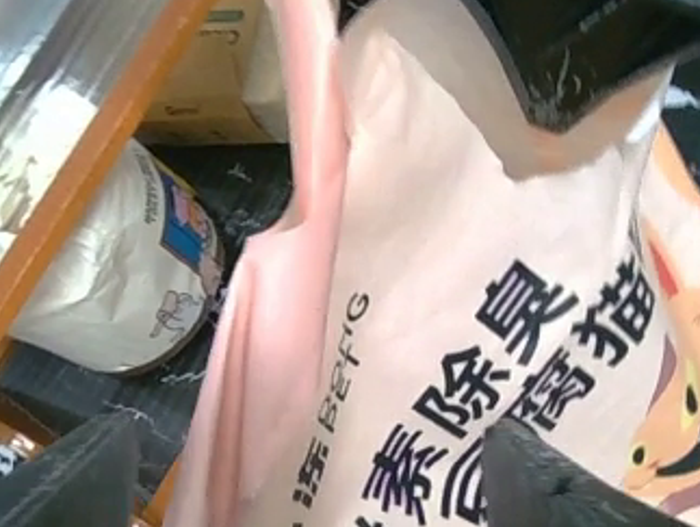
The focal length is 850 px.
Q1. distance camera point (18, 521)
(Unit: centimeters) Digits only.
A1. 9.0

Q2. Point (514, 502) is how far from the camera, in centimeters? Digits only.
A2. 12.4

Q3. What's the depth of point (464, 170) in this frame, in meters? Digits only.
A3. 0.206

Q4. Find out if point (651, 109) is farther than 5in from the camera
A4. Yep

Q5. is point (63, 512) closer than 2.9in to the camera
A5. Nope

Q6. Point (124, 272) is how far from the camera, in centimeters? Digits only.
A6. 39.1

